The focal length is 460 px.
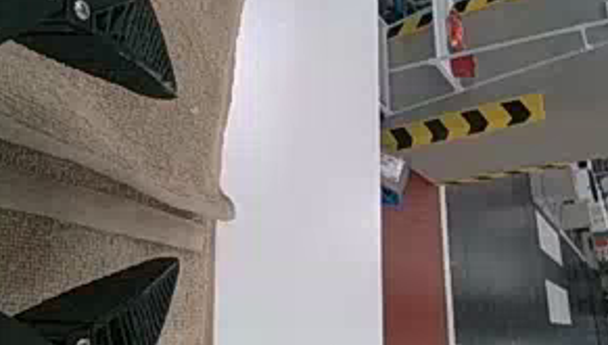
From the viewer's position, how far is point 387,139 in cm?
232.4

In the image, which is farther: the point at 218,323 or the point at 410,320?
the point at 410,320

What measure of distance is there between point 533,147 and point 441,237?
40.20 inches

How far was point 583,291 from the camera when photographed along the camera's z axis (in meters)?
8.835

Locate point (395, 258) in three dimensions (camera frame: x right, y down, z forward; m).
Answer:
(0.501, 0.465, 2.425)

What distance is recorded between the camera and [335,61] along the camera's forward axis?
44.8cm

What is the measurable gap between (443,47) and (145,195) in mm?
1895

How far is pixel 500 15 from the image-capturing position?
6.934 feet

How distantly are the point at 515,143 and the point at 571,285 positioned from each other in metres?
6.914

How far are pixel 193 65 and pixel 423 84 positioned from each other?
6.938ft

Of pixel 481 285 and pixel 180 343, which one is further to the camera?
pixel 481 285

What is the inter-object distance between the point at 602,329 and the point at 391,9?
11.516 metres

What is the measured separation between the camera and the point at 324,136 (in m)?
0.407

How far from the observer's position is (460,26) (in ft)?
6.660

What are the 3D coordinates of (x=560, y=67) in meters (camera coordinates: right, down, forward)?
(1.099, -0.448, 1.848)

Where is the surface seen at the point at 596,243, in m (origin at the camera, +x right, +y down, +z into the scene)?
(8.088, 1.969, 11.817)

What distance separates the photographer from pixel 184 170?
266 mm

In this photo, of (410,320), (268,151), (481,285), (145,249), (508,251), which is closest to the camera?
(145,249)

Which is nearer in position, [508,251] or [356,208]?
[356,208]

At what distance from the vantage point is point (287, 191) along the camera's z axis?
353 millimetres

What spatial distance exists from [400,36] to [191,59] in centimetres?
233.2

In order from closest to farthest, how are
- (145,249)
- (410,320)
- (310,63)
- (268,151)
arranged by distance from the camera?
(145,249)
(268,151)
(310,63)
(410,320)

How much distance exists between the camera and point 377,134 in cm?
48.5
